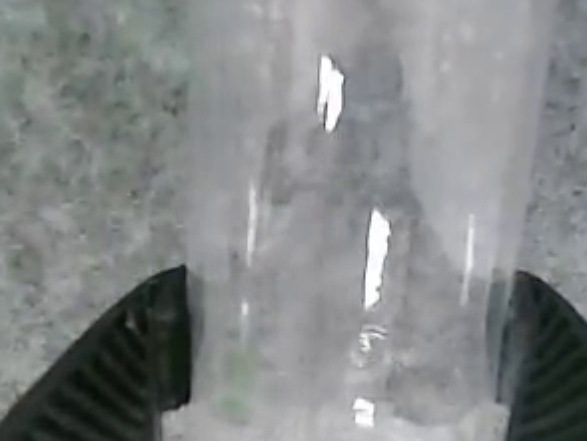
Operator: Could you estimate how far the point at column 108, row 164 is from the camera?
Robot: roughly 0.142 m
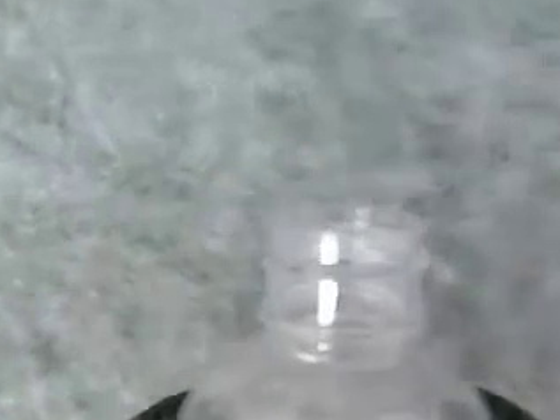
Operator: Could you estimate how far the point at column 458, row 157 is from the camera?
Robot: roughly 0.123 m
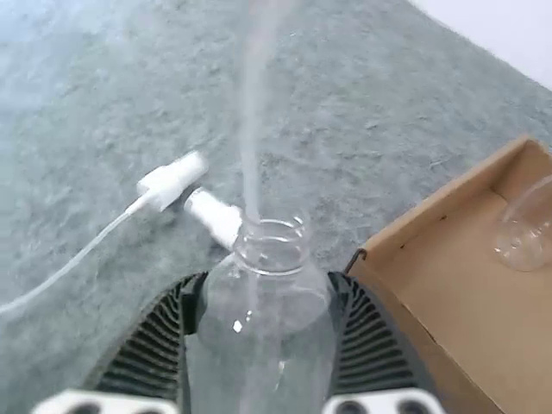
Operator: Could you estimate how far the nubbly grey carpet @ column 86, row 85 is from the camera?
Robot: roughly 0.317 m
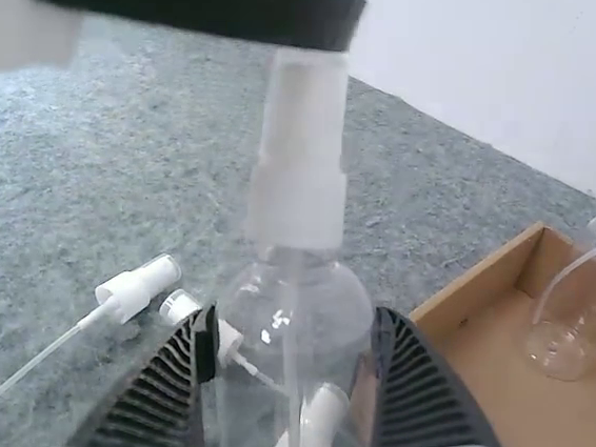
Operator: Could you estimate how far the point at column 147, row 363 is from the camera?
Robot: roughly 0.101 m
